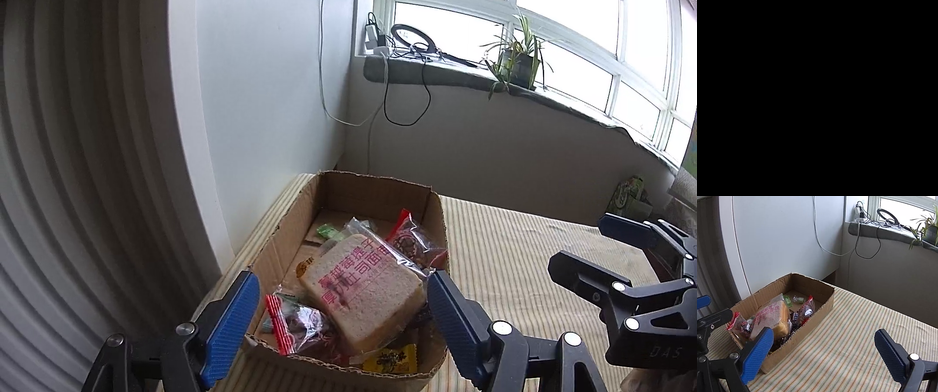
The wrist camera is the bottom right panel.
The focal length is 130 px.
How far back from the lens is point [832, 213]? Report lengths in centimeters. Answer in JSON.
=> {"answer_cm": 57.8}
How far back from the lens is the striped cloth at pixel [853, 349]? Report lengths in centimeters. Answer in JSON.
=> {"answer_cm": 26.0}
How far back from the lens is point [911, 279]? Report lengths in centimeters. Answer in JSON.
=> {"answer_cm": 58.4}
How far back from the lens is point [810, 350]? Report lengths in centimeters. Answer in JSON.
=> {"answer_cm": 25.7}
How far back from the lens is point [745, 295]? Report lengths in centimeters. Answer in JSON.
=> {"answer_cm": 36.6}
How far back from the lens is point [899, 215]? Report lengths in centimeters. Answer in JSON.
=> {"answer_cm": 97.6}
